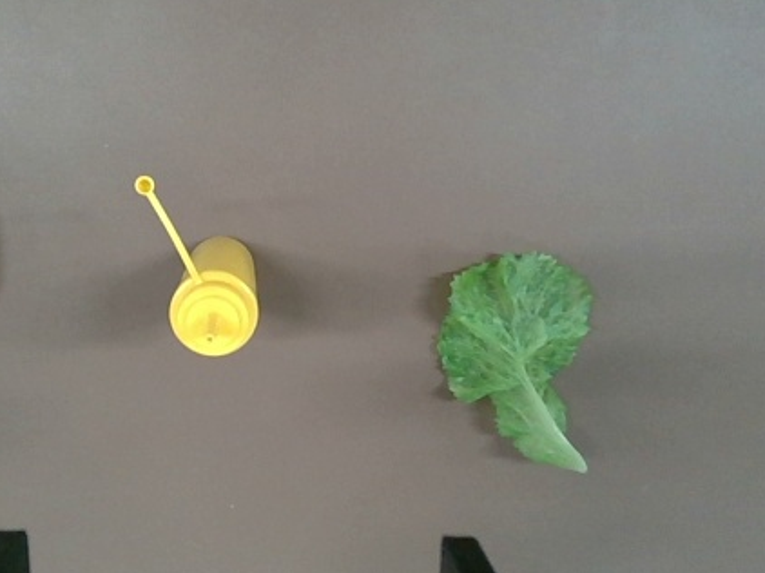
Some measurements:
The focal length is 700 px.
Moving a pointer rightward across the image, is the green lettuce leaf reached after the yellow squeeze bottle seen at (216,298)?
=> Yes
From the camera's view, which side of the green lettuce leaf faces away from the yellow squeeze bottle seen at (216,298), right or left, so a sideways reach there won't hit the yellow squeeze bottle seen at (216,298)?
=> Right
